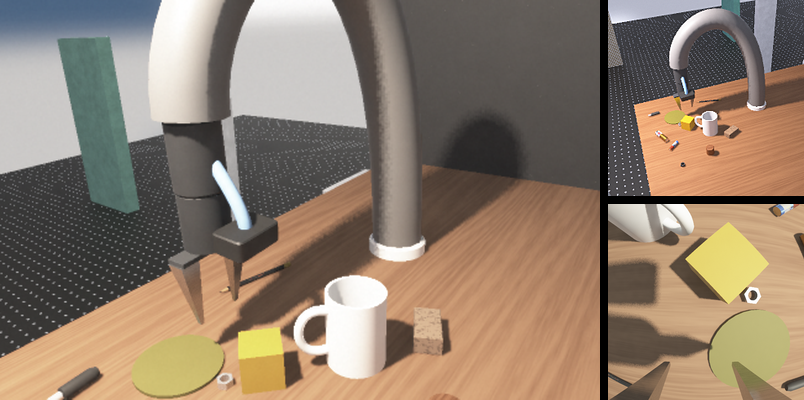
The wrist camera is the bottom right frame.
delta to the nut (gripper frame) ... Right: 0.058 metres, up: 0.056 metres, forward: 0.036 metres.
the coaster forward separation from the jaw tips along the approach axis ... 0.037 metres.
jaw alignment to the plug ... Right: 0.139 metres, down: 0.066 metres.
